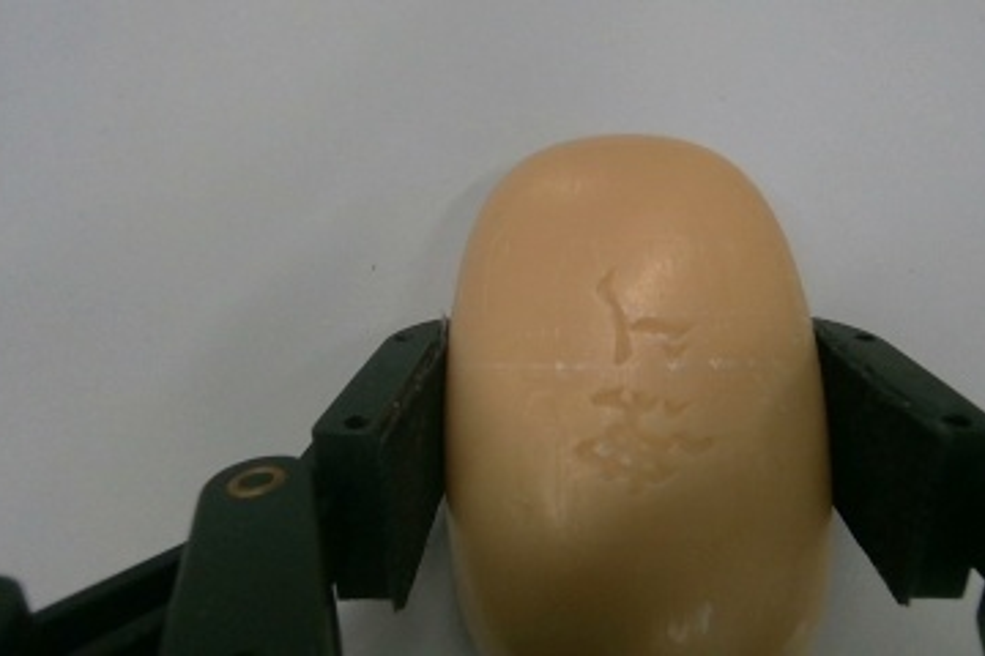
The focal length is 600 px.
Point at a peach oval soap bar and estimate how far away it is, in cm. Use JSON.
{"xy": [636, 444], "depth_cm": 7.1}
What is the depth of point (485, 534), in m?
0.072
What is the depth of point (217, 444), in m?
0.105
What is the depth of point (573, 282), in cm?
7.8
